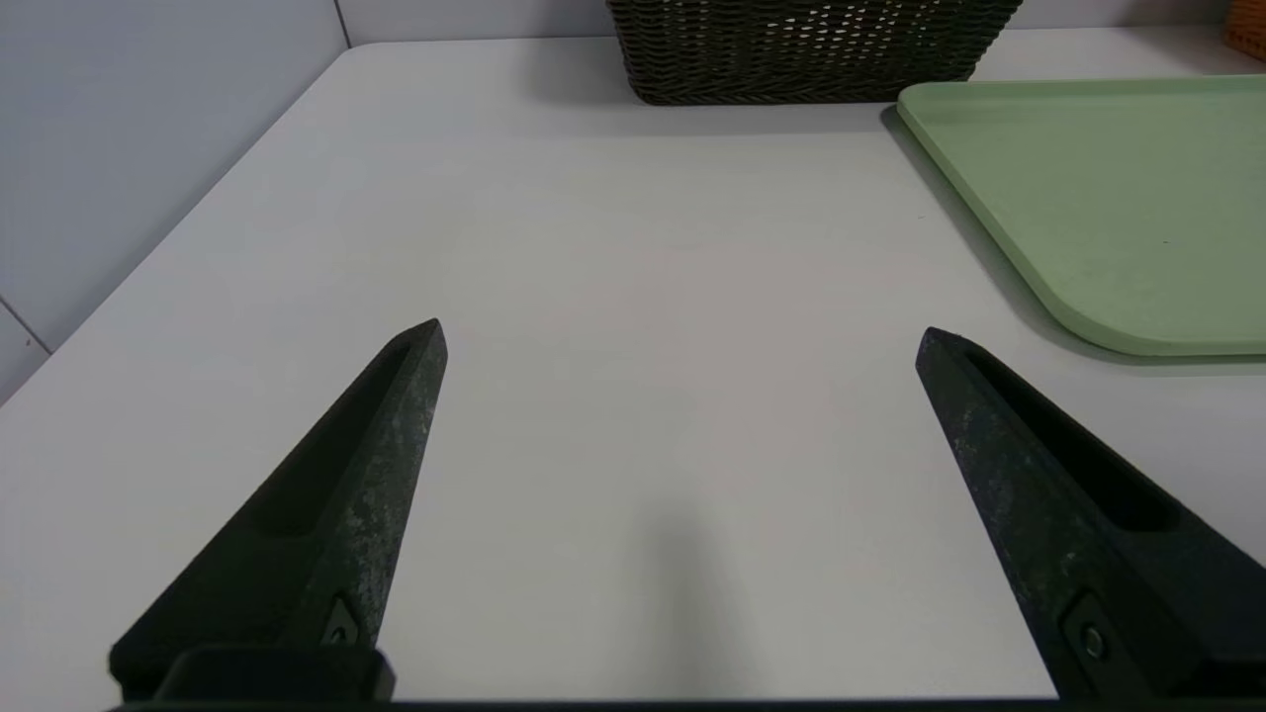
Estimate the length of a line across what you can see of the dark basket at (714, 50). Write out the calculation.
Real size: about 23.9 cm
Edges: (623, 52), (983, 52)
Size in pixels = 983 - 623 = 360 px
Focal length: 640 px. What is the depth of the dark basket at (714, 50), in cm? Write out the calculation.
Distance from the camera = focal length * real size / size in pixels = 640 * 23.9 / 360 = 42.5 cm
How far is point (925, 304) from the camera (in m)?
0.28
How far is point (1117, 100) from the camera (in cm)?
42.9
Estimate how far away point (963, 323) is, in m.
0.27
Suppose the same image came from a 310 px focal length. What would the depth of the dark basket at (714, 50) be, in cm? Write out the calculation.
Distance from the camera = focal length * real size / size in pixels = 310 * 23.9 / 360 = 20.6 cm
